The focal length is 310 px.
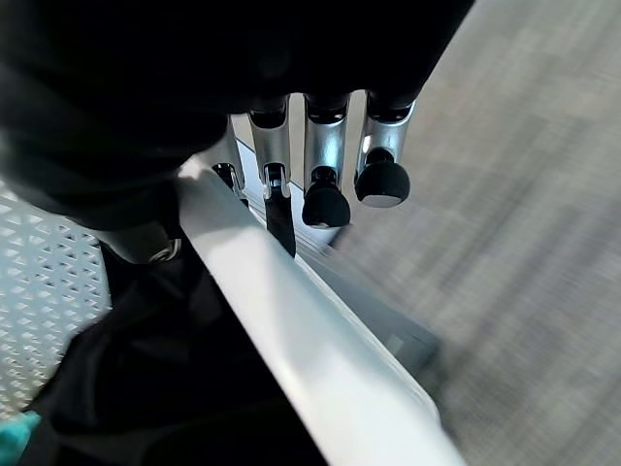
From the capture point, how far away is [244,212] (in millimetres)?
99

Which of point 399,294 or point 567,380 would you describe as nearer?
point 567,380

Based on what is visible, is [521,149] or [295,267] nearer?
[295,267]

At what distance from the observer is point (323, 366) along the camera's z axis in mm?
74

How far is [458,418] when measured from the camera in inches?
25.75

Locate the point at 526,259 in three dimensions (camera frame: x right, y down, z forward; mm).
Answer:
(527, 28, 703)

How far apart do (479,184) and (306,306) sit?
970 mm

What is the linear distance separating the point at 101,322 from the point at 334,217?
0.16 meters

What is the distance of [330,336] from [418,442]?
0.106 feet

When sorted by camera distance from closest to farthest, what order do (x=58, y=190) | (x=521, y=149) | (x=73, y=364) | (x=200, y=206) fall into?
(x=58, y=190) < (x=200, y=206) < (x=73, y=364) < (x=521, y=149)

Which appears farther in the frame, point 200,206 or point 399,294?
point 399,294

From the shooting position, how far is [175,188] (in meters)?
0.10

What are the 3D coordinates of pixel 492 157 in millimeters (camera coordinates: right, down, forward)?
(567, -260, 887)

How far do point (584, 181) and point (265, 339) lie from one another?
91.6cm

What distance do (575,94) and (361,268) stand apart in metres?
0.74

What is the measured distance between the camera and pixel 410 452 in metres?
0.07

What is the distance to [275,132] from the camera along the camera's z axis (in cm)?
11.2

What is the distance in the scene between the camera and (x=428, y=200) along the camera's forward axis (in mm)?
987

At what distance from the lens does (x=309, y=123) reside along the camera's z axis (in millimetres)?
112

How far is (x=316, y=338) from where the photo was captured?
0.251 feet

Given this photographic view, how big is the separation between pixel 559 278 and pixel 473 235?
0.723 feet

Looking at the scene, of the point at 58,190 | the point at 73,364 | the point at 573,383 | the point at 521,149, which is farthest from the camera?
the point at 521,149

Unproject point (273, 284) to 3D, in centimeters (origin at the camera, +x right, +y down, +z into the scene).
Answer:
(-0.6, 1.0, 8.3)
